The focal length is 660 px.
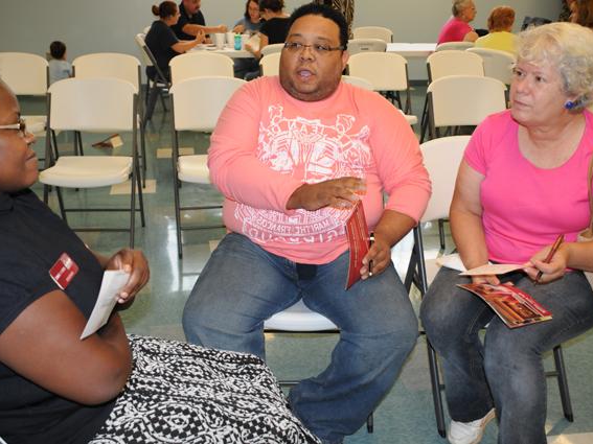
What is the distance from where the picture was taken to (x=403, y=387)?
267 cm

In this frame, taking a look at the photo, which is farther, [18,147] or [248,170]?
[248,170]

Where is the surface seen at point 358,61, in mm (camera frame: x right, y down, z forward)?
(509, -1330, 5452)

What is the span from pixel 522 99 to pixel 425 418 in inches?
47.7

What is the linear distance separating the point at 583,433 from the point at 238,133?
1.63 meters

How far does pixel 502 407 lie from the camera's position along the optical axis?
195 centimetres

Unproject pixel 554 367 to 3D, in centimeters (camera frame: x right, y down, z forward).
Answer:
(107, 60, 276)

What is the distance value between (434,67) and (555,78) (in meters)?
3.52

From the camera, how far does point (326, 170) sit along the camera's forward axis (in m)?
2.24

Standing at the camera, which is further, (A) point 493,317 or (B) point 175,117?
(B) point 175,117

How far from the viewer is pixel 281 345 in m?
2.95

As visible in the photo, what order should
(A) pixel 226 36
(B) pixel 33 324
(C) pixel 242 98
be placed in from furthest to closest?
(A) pixel 226 36, (C) pixel 242 98, (B) pixel 33 324

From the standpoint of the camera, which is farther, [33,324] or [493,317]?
[493,317]

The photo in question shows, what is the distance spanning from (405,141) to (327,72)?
366 millimetres

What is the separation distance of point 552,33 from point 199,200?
10.8ft

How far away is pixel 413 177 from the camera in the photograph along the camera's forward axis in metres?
2.33

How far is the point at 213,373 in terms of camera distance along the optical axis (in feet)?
5.19

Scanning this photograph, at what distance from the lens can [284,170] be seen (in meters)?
2.24

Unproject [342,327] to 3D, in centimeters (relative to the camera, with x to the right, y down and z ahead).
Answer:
(15, 34, 210)

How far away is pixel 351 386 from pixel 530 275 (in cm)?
65

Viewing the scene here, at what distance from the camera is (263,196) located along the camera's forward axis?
212 centimetres

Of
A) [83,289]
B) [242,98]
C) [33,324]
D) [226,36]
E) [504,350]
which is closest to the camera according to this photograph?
[33,324]

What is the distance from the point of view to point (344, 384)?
6.95 ft
